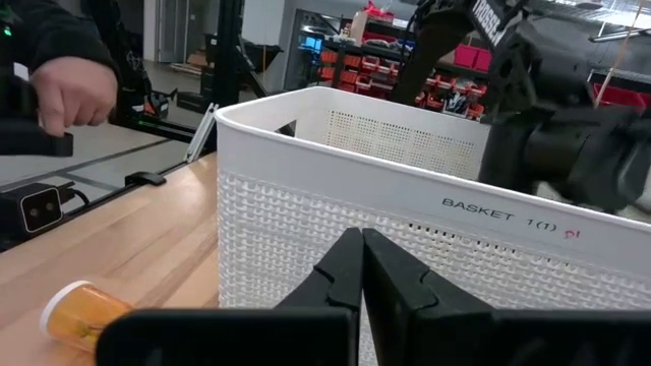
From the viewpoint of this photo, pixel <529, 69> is 11.5 in away.
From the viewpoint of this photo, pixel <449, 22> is 18.7 in away.
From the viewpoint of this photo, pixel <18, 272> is 12.3 in away.
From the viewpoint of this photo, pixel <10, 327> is 10.3 in away.
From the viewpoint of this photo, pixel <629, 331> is 1.3 in away.
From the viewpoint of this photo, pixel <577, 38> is 129.9 in away.
